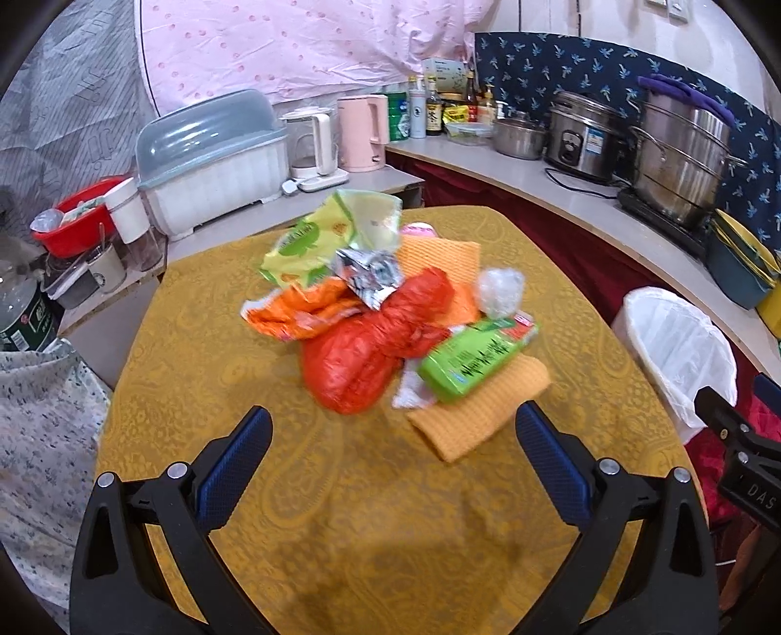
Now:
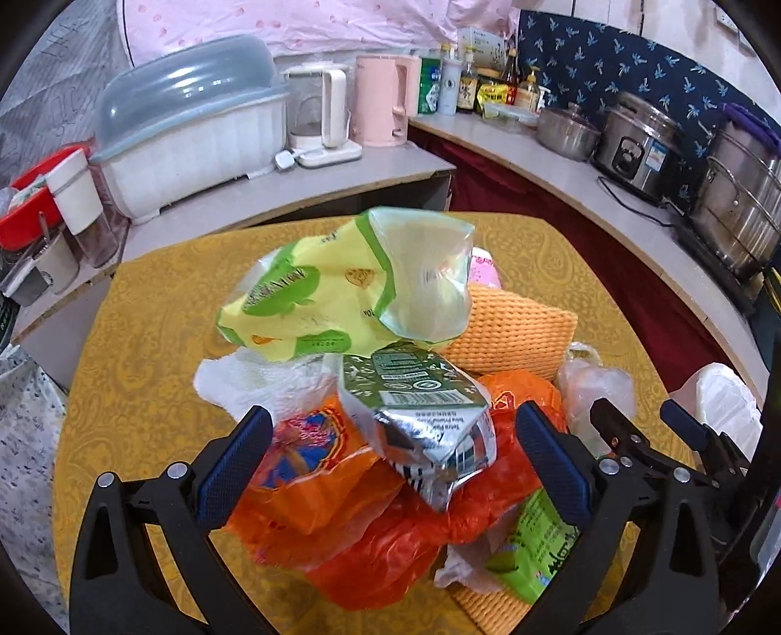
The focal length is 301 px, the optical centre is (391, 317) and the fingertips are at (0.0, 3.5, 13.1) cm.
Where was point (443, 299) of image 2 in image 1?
[381, 234]
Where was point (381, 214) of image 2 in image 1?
[342, 193]
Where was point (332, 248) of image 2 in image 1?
[323, 212]
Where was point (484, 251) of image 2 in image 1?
[427, 224]
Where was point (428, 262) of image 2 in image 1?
[372, 216]
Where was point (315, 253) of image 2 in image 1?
[315, 216]
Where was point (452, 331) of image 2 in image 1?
[387, 248]
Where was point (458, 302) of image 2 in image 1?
[392, 236]
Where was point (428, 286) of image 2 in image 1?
[373, 229]
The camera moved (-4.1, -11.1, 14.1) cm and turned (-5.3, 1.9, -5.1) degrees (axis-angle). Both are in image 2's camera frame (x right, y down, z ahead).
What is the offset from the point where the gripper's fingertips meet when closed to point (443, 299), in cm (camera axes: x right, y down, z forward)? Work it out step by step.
Same point in image 1: (381, 234)
Lens distortion: small
Corrected for the turn = (381, 234) rotated by (5.3, -1.9, 5.1) degrees = (379, 202)
Disparity in y = 202 - 299 = -97 px
Pixels from centre = 202 - 317 = -115 px
Depth = (focal length * move down - pixels from centre * move ahead) / disparity = (301 * (-11.1) - (-115) * 14.1) / (-97) = (-3341.1 - (-1621.5)) / (-97) = -1719.6 / (-97) = 17.7 cm
Right of the camera = (x - centre x) * depth / focal length = (443 - 391) * 17.7 / 301 = 3.1 cm
Down from the camera = (y - centre y) * depth / focal length = (299 - 317) * 17.7 / 301 = -1.1 cm
Offset = (right, down, depth) - fingertips = (3.1, -1.1, 17.7) - (0.0, 3.5, 13.1) = (3.1, -4.6, 4.6) cm
Between the fingers? no
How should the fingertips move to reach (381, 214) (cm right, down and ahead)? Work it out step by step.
Same point in image 1: (342, 193)
Lens distortion: too large to triangulate
Depth by eye: about 13.2 cm
Right of the camera: about -0.4 cm
Down from the camera: about -4.7 cm
Offset = (right, down, depth) - fingertips = (-0.4, -4.7, 13.2) - (0.0, 3.5, 13.1) = (-0.4, -8.2, 0.1) cm
Between the fingers? no
